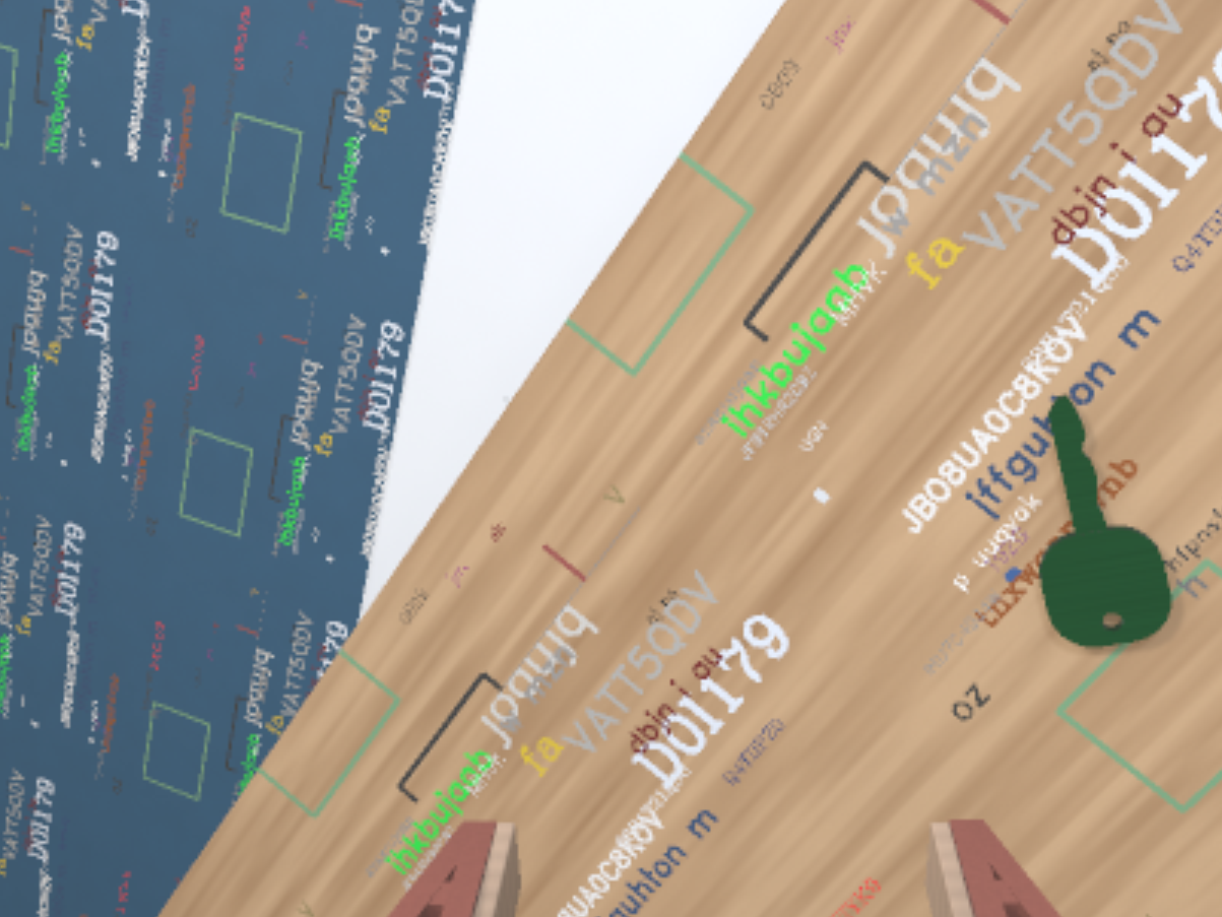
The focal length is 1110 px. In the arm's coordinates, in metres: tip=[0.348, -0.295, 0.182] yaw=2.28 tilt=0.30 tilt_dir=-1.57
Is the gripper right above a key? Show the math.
Key: at (1098, 555)
Spot straight below the gripper: (837, 565)
Gap right in the picture ≈ 0.055 m
Gap up in the picture ≈ 0.007 m
Picture right, in the arm's axes = (cos(yaw), sin(yaw)) = (cos(2.28), sin(2.28)) = (-0.651, 0.759)
Picture up, in the arm's axes = (-sin(yaw), cos(yaw)) = (-0.759, -0.651)
Move = gap right · picture right + gap up · picture up = 0.055 · (-0.651, 0.759) + 0.007 · (-0.759, -0.651) = (-0.041, 0.037) m
Target = tip + move = (0.348, -0.295) + (-0.041, 0.037) = (0.307, -0.258) m
Distance to move = √((-0.041)² + 0.037²) = 0.055 m
Lined up (within 0.02 m)? 0.055 ≥ 0.02, so no
